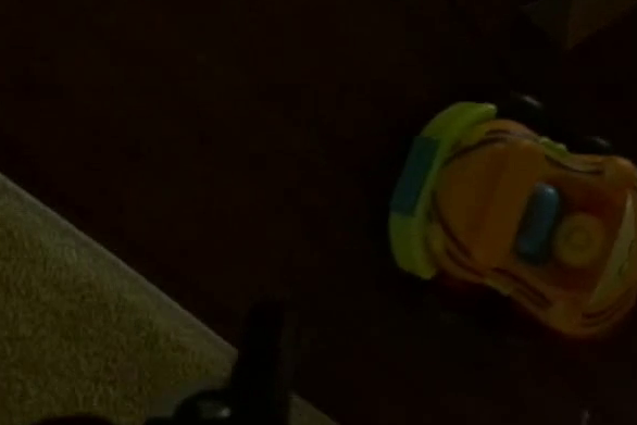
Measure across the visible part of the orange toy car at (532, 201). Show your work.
True size ≈ 6.1 cm
Edge pixels: (497, 292), (557, 141)
Size in the image = √((557 − 497)² + (292 − 141)²) = 162 px
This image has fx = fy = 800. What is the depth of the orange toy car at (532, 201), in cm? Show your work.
Distance = focal length × true size / size in the image = 800 × 6.1 / 162 = 30.1 cm
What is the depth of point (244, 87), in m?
0.296
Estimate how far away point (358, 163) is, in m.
0.324
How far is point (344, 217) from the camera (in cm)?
32.5
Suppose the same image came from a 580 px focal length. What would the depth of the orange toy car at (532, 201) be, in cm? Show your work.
Distance = focal length × true size / size in the image = 580 × 6.1 / 162 = 21.8 cm
